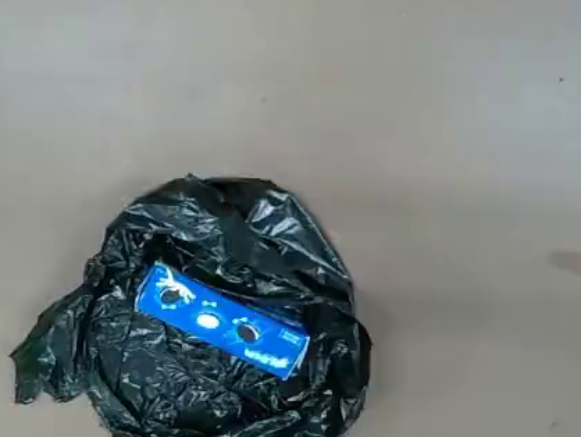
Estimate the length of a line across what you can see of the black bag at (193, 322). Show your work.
Real size: about 33.4 cm
Edges: (91, 259), (354, 421)
Apparent size = sqrt((354 - 91)^2 + (421 - 259)^2) = 309 px
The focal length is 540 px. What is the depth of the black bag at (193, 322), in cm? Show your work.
Distance from the camera = focal length * real size / apparent size = 540 * 33.4 / 309 = 58.4 cm
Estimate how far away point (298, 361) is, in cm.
56.5
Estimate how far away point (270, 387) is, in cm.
63.1
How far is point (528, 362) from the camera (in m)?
0.631
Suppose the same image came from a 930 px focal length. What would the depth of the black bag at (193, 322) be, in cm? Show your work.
Distance from the camera = focal length * real size / apparent size = 930 * 33.4 / 309 = 100.5 cm
